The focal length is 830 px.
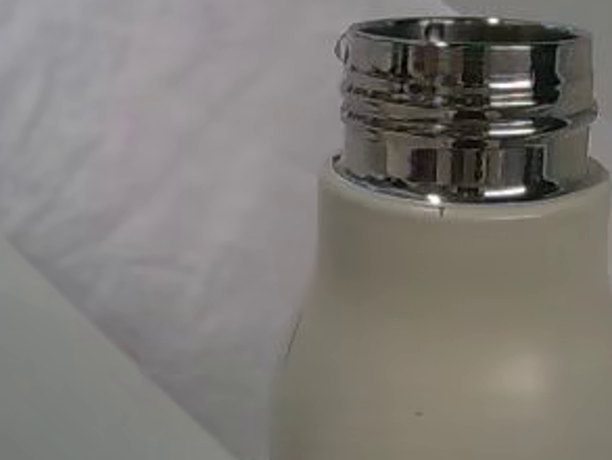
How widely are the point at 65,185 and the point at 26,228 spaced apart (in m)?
0.05

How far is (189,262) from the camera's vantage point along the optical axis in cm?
62.0

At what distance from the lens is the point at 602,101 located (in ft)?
2.42

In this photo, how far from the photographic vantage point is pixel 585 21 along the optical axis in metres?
0.75

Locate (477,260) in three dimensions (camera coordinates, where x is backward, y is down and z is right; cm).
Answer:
(-11.8, 0.4, 2.5)

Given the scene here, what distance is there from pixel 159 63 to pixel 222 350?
0.709 ft

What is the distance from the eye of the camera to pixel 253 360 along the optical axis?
0.60 metres

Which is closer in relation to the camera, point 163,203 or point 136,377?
point 136,377

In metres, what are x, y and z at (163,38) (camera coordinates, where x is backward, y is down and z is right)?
(-0.626, -0.142, -0.103)

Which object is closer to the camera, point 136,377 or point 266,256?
point 136,377

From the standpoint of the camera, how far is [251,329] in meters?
0.60

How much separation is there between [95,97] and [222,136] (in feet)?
0.37

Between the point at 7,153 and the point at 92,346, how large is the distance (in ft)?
0.69

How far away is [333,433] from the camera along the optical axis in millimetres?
131

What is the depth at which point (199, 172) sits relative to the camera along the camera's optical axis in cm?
61.6

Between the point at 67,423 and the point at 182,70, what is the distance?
0.892 feet

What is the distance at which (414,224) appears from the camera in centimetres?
11.8

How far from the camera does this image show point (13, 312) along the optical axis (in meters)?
0.53

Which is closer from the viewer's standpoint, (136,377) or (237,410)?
(136,377)

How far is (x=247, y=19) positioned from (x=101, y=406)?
0.929 feet

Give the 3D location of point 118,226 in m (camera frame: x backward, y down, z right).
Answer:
(-0.643, -0.003, -0.139)
